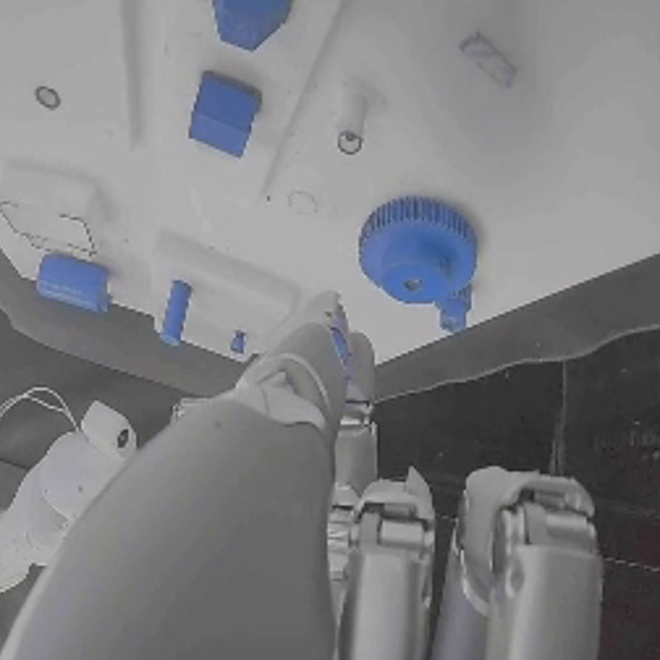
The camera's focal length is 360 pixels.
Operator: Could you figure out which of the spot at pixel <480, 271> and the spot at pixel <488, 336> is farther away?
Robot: spot at pixel <488, 336>
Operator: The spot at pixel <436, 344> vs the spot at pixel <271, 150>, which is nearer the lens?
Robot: spot at pixel <271, 150>
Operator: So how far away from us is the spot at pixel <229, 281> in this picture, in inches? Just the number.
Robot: 9.5
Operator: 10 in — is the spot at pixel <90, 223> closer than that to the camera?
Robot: Yes.
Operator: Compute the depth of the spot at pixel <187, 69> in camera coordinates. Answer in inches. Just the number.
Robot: 4.7
